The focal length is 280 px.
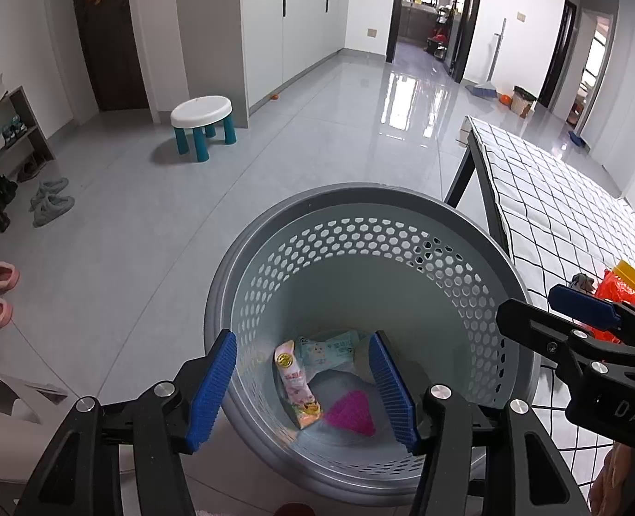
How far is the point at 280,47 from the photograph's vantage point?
1216 millimetres

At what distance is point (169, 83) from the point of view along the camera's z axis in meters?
1.094

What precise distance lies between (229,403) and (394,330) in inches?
11.63

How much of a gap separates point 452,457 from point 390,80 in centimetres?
248.9

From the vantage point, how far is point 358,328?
0.409m

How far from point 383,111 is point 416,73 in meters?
1.348

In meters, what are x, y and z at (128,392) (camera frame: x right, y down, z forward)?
(-0.445, 0.320, 0.508)

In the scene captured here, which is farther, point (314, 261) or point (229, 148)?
point (229, 148)

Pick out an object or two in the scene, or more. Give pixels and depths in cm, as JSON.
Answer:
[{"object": "bin", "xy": [257, 250], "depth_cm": 22.5}]

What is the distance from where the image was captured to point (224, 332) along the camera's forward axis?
11.2cm

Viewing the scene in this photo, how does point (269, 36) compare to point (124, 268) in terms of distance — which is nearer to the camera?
point (124, 268)

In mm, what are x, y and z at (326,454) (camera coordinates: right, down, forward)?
(15, 259, 310)

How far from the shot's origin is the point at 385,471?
155 mm

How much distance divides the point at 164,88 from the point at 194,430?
1597mm

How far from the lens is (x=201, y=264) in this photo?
0.751 meters

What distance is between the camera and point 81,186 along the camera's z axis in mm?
953

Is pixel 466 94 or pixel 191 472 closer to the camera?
pixel 191 472

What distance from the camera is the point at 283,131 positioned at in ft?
4.012
